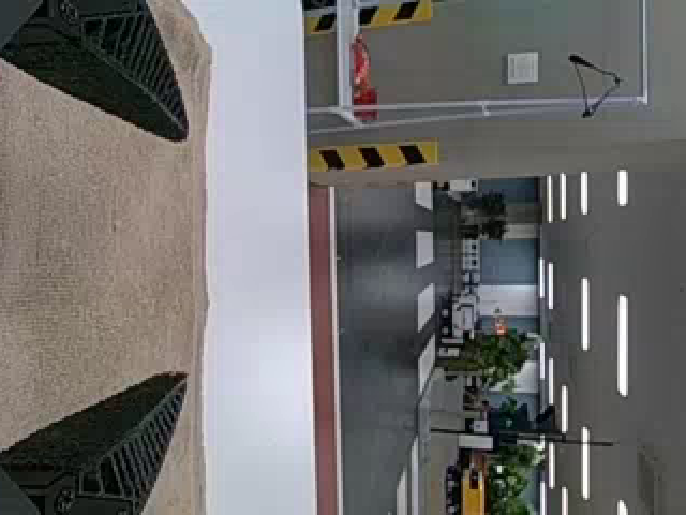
Operator: How far off is point (x=365, y=142) from whoever took this picture?
Options: 1.36 m | 2.12 m | 3.30 m
Robot: 2.12 m
Operator: depth of point (x=397, y=393)
Options: 2.50 m | 11.23 m | 5.30 m | 23.81 m
Robot: 5.30 m
Operator: I need the actual distance from point (x=622, y=305) to point (x=404, y=192), not the on-screen one.
Options: 4.95 m | 3.18 m
Robot: 3.18 m
Operator: For this image, is the camera closer to point (x=22, y=286) or not, when compared with point (x=404, y=192)?
Options: Yes | No
Robot: Yes
Operator: What's the distance between point (x=262, y=350) and point (x=397, y=393)?
Options: 10.03 m | 1.33 m | 5.12 m | 2.61 m
Robot: 5.12 m
Operator: Can you estimate how far point (x=365, y=142) is from point (x=678, y=370)?
Options: 7.12 m | 12.88 m | 2.18 m | 3.94 m
Robot: 3.94 m
Operator: distance from camera to point (x=678, y=370)?
Options: 4.10 m | 2.15 m
Robot: 4.10 m
